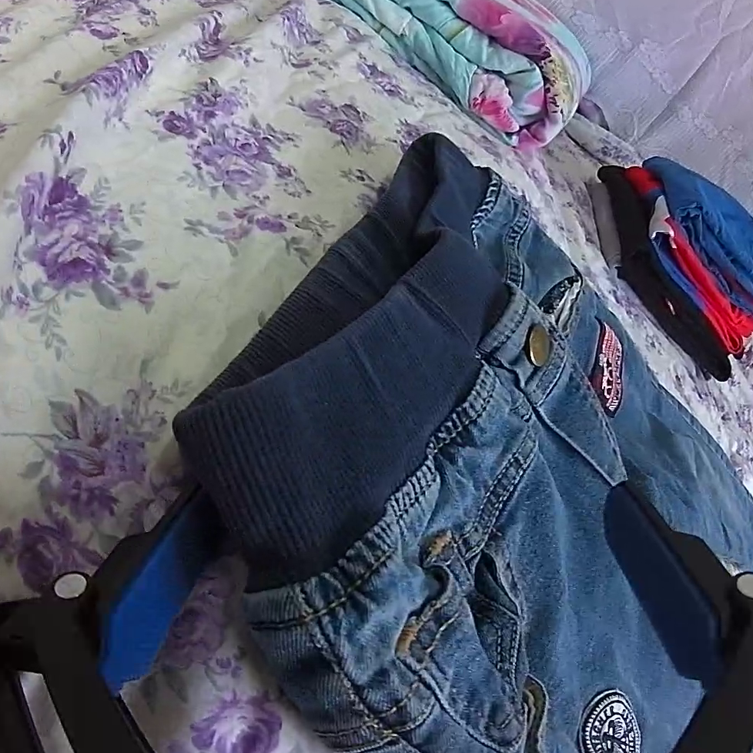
Hey, how wide's the dark navy ribbed waistband at x=303, y=439?
2.3 inches

Please report the distance between the lens and the floral quilt at x=81, y=150.
4.5 inches

Need depth of the dark navy ribbed waistband at x=303, y=439 from the camera.
3.9 inches

